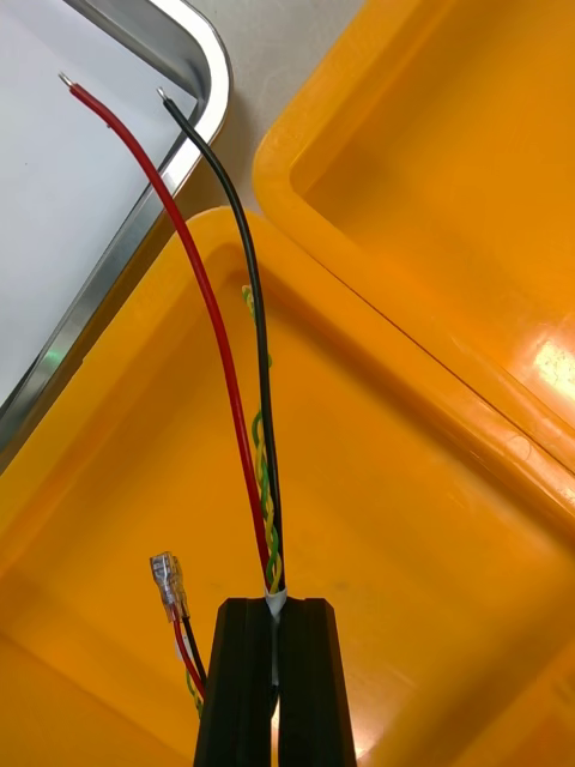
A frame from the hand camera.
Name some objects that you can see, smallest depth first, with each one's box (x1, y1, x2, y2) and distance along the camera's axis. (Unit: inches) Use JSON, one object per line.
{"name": "silver metal tray", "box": [0, 0, 231, 472], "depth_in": 8.7}
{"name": "yellow plastic tray", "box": [254, 0, 575, 470], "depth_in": 9.8}
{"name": "yellow plastic tray", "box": [0, 210, 575, 767], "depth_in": 10.9}

